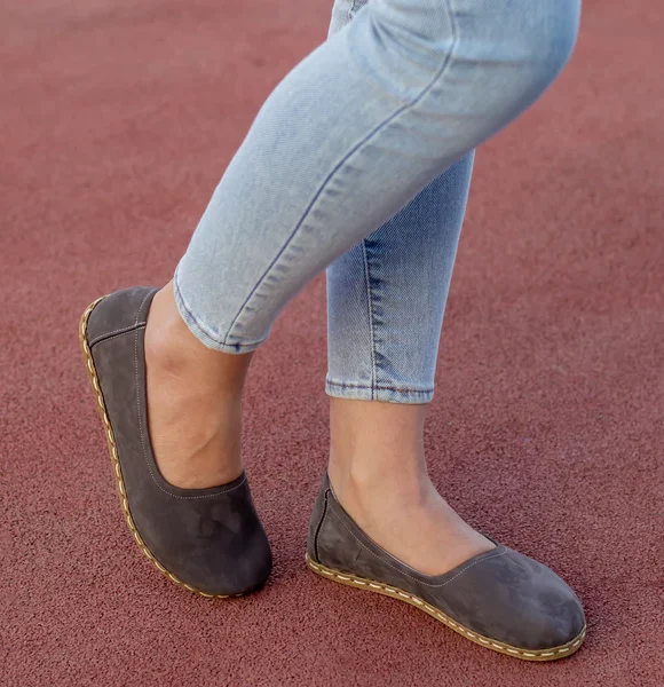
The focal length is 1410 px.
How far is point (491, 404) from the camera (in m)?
1.448
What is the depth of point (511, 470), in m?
1.336
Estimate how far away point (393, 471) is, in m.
1.142
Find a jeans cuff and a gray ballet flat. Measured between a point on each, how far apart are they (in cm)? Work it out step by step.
Jeans cuff: pixel (377, 392), depth ≈ 111.8 cm
Gray ballet flat: pixel (148, 500), depth ≈ 113.5 cm
Offset across the image ≈ 20.4 cm
Depth offset = 113.5 - 111.8 = 1.7 cm
Total distance = √(offset across the image² + depth offset²) = √(20.4² + 1.7²) = 20.5 cm
